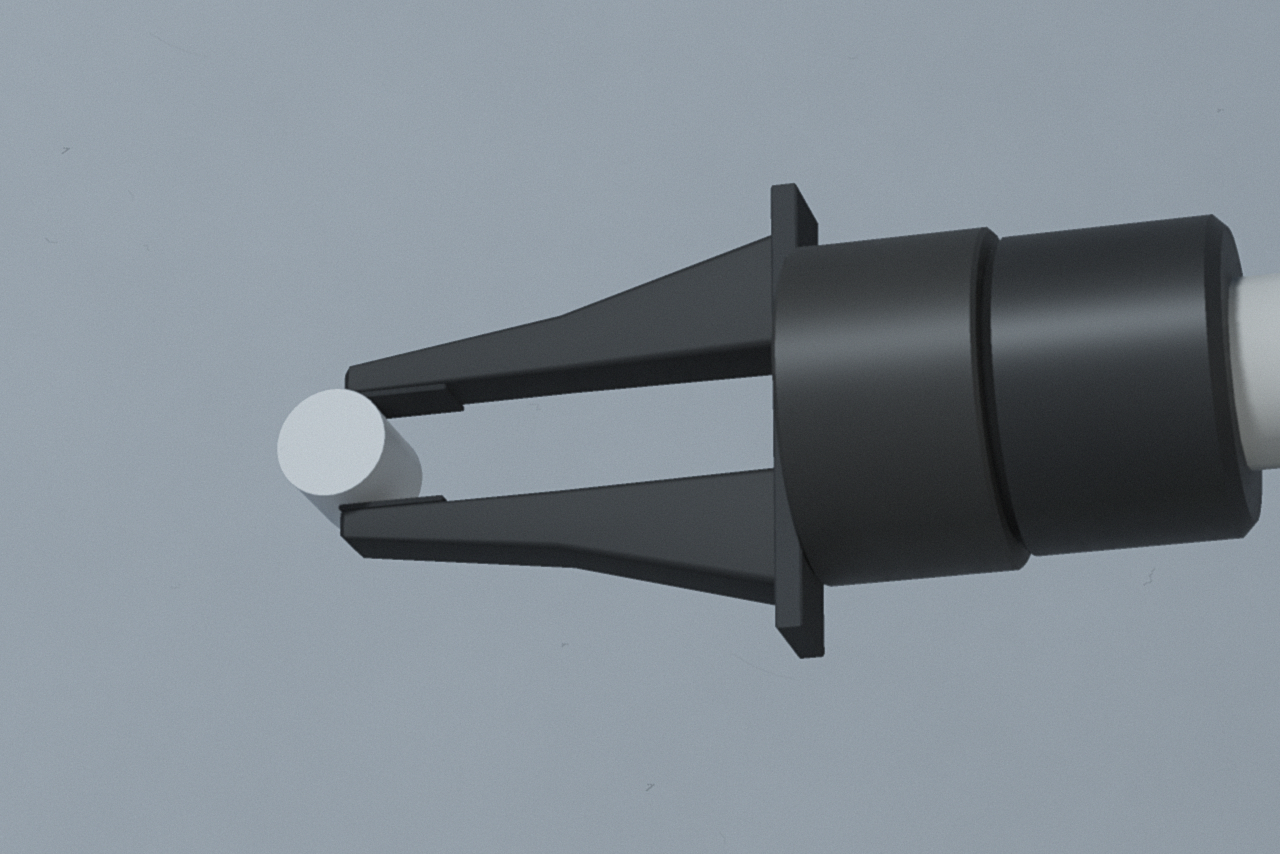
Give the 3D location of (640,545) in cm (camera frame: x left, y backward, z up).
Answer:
(0.0, -85.4, -2.5)

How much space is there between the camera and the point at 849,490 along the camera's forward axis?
0.827m

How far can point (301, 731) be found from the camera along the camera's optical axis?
44.66 inches

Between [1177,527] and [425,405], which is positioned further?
[425,405]

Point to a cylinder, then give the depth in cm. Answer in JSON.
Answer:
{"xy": [346, 453], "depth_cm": 87.6}

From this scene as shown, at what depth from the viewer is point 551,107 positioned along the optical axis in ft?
3.990

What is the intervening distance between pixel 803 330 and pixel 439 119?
0.402 metres

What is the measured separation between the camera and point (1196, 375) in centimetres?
80.8

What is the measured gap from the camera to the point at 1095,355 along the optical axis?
814mm

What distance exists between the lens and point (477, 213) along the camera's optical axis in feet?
3.941

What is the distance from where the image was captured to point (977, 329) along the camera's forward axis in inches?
32.40

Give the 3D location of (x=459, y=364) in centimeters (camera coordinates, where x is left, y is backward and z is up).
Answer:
(4.0, -88.3, 1.4)

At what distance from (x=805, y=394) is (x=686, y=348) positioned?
1.94 inches

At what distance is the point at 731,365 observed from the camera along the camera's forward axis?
0.872 meters

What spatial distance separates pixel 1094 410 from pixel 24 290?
0.466 metres

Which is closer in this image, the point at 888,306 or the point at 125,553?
the point at 888,306

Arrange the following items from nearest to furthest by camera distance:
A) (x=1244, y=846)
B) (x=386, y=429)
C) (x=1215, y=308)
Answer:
(x=1215, y=308), (x=386, y=429), (x=1244, y=846)
